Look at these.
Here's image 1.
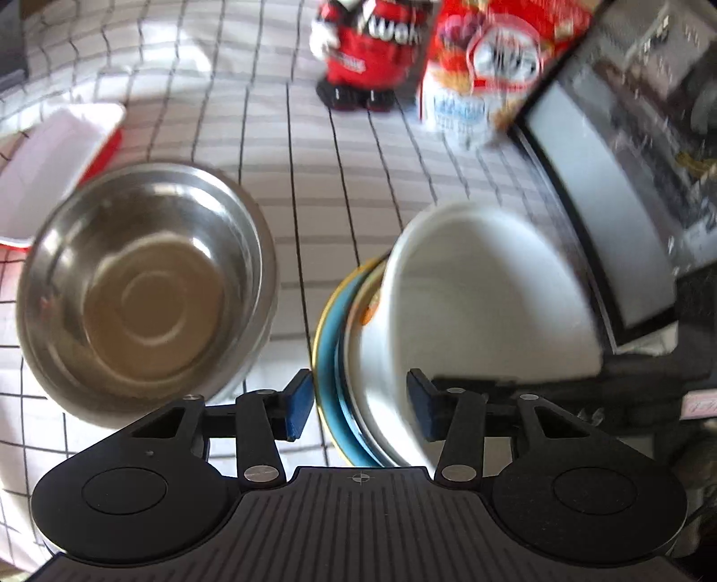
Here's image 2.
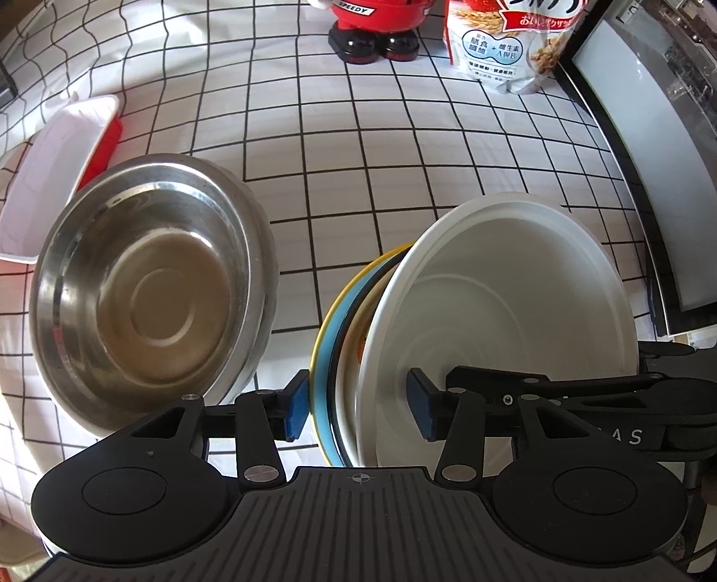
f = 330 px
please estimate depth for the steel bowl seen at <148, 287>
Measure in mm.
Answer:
~207 mm
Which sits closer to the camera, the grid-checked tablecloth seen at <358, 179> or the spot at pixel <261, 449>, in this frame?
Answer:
the spot at pixel <261, 449>
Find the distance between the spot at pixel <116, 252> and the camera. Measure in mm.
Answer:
~197 mm
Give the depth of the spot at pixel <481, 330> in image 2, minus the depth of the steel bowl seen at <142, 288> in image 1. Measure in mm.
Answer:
-39 mm
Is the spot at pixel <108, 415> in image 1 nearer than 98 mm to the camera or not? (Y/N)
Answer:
N
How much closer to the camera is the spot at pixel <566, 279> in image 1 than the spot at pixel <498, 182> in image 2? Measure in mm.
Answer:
121 mm
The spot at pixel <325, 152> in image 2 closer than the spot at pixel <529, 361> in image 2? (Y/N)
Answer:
N
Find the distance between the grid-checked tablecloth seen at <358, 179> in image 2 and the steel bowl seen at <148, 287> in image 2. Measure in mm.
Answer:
~179 mm
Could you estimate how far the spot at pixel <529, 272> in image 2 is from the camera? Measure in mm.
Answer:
~149 mm
